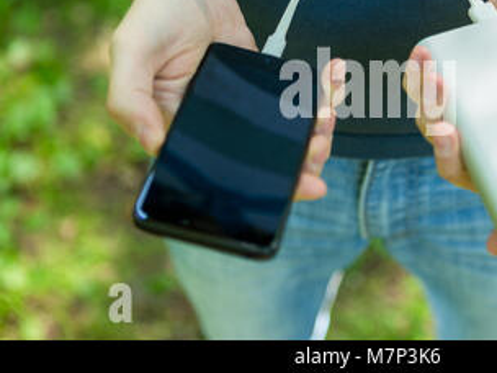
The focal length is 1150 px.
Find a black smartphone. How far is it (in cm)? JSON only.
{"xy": [228, 157], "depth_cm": 81.2}
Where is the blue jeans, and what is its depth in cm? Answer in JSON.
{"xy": [409, 236], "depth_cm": 101.1}
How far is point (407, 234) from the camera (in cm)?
100.9
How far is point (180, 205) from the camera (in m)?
0.783
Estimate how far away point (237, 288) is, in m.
1.025
